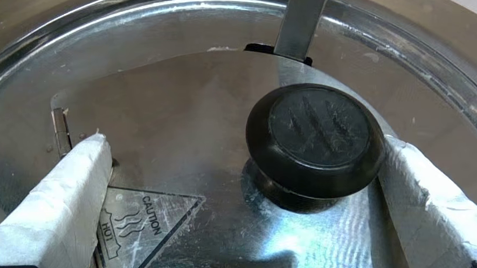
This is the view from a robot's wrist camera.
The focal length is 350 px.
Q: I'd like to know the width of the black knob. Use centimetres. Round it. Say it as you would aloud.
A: Four centimetres
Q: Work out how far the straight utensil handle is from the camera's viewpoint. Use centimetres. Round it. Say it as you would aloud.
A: Fourteen centimetres
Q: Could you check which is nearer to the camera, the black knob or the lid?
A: The black knob
